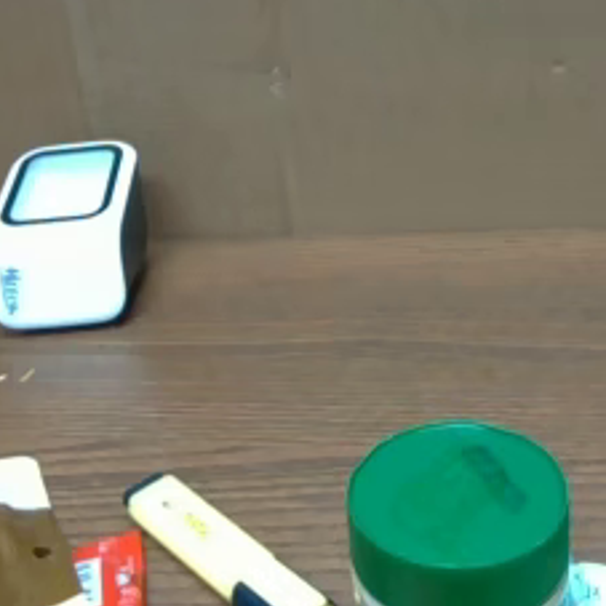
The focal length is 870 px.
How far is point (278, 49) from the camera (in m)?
0.599
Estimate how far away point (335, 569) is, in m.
0.344
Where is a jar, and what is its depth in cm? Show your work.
Pixel: (460, 492)
Endpoints: (356, 589), (564, 589)
Apparent size = 564 - 356 = 208 px
True size ≈ 5.8 cm
Distance = focal length × true size / apparent size = 870 × 5.8 / 208 = 24.3 cm
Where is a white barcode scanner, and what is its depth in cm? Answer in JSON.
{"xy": [62, 236], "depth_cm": 53.3}
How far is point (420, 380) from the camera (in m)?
0.460
